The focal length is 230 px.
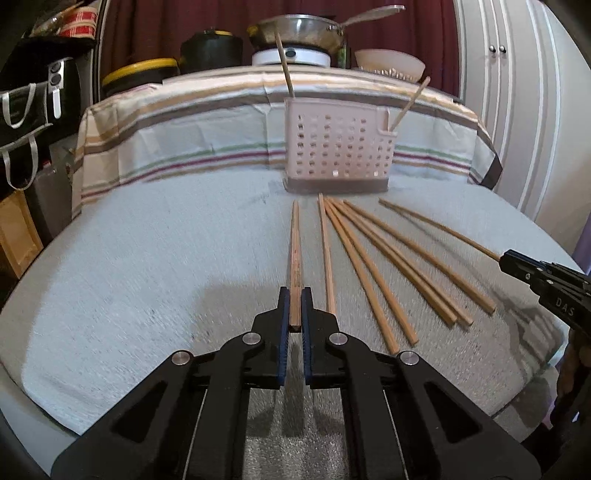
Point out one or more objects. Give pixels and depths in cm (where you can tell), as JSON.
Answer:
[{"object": "striped cloth", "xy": [185, 129], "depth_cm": 46.6}, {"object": "pan", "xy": [296, 31]}, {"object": "pink perforated utensil holder", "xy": [337, 153], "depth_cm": 32.9}, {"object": "bowl", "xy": [390, 65], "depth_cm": 47.4}]

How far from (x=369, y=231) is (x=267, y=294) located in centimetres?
14.4

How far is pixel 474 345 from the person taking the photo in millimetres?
126

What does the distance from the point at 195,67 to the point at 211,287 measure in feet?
2.31

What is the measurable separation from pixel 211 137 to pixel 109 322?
1.559 ft

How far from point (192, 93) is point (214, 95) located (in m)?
0.06

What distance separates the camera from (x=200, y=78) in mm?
453

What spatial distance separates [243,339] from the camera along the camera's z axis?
0.247ft

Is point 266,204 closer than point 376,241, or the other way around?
point 376,241

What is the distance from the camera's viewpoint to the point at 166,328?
5.60 inches

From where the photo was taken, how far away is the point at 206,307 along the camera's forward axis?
164mm

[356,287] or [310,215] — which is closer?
[356,287]

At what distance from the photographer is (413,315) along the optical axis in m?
0.16

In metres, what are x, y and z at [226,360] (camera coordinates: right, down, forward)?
(-0.022, 0.039, 0.063)

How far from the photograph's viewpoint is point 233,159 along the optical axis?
1.710 ft

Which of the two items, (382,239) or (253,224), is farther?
(253,224)

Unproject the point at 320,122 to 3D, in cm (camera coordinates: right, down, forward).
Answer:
(3.6, -16.9, 29.9)

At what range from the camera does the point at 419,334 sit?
5.68 inches
